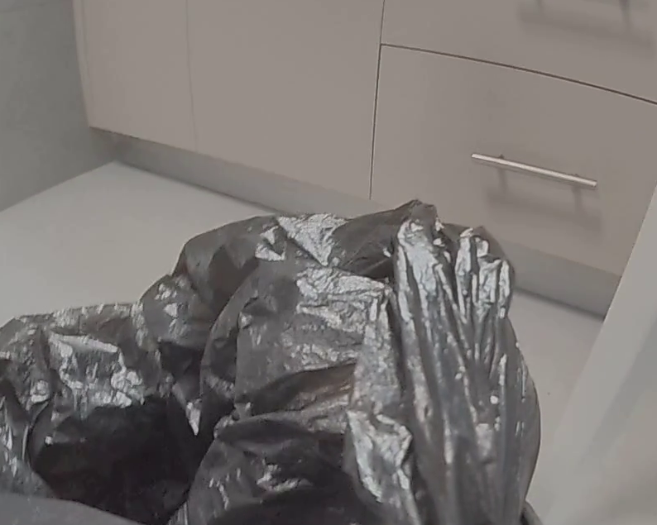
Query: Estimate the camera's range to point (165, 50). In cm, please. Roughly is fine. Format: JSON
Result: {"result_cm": 75}
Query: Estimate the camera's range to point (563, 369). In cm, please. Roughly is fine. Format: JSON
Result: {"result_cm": 48}
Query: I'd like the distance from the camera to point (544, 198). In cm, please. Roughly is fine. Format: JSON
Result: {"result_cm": 48}
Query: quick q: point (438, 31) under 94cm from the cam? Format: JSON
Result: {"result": true}
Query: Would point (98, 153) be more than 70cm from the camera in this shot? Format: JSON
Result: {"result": true}
